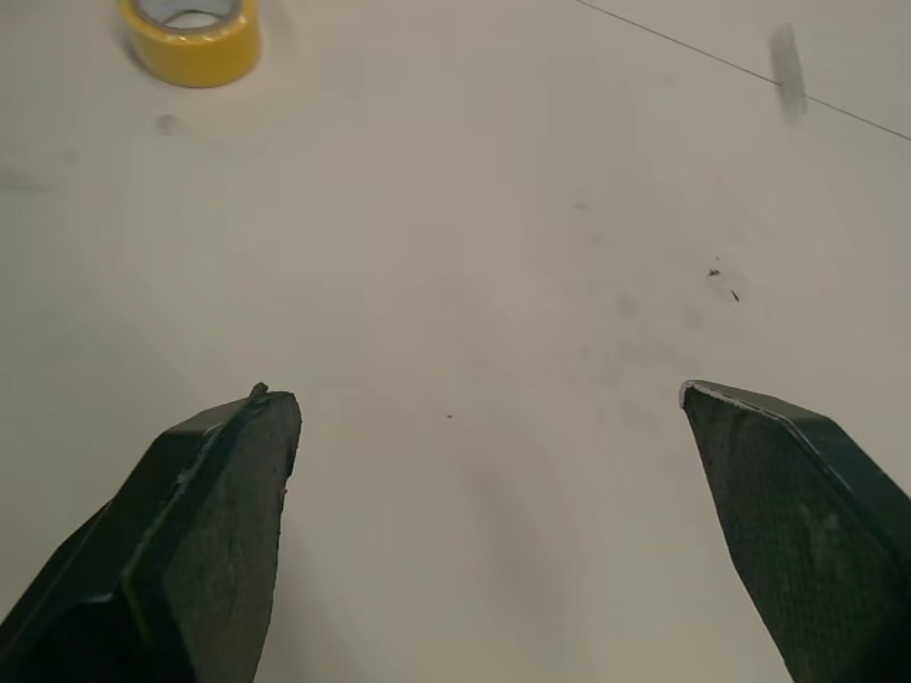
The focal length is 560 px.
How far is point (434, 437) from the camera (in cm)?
16.2
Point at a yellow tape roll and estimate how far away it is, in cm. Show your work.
Location: (209, 56)
Endpoints: (131, 44), (259, 44)
Span in pixels = 259 - 131 = 128 px
Real span ≈ 4.3 cm
Distance from the camera = focal length × real span / span in pixels = 560 × 4.3 / 128 = 18.8 cm
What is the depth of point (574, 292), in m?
0.193
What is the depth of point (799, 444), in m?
0.068
